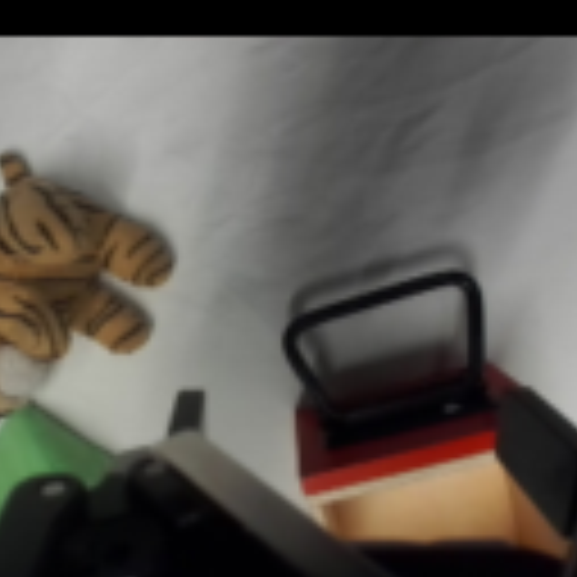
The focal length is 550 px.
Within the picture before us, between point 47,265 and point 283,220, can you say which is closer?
point 47,265

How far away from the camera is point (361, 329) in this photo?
31.9cm

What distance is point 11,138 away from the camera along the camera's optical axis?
28.2 cm

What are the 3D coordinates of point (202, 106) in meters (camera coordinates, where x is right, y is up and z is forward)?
(-0.045, 0.093, 0.285)

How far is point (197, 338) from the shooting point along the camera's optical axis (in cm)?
31.5

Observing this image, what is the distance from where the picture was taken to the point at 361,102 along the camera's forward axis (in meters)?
0.290

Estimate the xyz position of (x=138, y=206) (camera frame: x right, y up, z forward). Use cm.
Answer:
(-8.1, 4.4, 29.5)

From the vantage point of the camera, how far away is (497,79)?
0.960ft

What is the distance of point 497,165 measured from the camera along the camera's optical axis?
303 millimetres

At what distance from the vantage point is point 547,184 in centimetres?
30.7

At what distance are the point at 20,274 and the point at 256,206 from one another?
4.92 inches

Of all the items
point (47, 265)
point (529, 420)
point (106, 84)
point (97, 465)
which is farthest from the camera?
point (97, 465)

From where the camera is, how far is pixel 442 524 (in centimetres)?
33.7

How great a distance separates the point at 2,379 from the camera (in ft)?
0.839

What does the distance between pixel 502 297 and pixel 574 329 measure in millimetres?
48

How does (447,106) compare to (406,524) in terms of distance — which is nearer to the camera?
(447,106)

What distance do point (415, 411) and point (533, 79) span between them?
0.579ft

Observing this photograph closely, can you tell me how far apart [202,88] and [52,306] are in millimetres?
133

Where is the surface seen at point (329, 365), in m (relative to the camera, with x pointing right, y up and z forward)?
(0.024, -0.046, 0.324)

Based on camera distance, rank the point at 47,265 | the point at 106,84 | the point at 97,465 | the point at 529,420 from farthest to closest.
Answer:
1. the point at 97,465
2. the point at 106,84
3. the point at 47,265
4. the point at 529,420

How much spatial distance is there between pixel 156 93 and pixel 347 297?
14.8cm

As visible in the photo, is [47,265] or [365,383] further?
[365,383]

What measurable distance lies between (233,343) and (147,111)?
0.133 m
